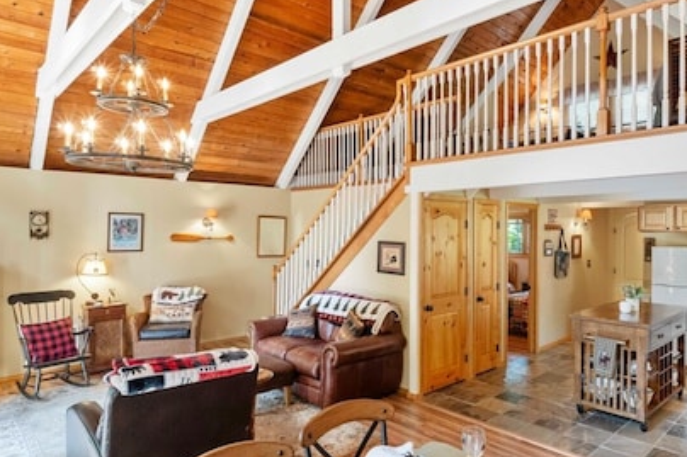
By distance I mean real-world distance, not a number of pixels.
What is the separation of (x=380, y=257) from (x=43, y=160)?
4.29 m

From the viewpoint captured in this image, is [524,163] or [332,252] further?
[332,252]

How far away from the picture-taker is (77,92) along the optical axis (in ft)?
19.4

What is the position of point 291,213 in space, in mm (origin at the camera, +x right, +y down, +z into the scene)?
(-856, -276, 8718)

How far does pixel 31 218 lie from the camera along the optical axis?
6500 millimetres

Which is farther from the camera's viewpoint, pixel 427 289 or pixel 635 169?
pixel 427 289

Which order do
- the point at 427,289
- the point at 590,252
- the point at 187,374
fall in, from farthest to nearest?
the point at 590,252
the point at 427,289
the point at 187,374

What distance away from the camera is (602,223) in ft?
25.6

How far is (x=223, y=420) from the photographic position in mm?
3220

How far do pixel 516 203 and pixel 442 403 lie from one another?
298 centimetres

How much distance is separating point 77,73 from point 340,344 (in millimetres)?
3489

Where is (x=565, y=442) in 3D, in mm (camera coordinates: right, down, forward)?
(1885, 1813, 3950)

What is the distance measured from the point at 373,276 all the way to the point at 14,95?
4271 mm

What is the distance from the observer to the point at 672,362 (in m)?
4.64

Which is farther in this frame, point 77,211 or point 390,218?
point 77,211

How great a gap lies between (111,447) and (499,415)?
10.9 ft

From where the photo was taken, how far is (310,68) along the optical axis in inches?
173

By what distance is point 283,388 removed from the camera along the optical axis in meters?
5.19

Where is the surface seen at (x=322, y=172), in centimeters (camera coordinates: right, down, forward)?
(-30, -92, 798)

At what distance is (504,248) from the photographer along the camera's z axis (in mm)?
6229

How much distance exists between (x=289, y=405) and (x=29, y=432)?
225cm

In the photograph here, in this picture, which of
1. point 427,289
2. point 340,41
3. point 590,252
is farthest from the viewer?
point 590,252

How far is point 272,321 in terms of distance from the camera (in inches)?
237
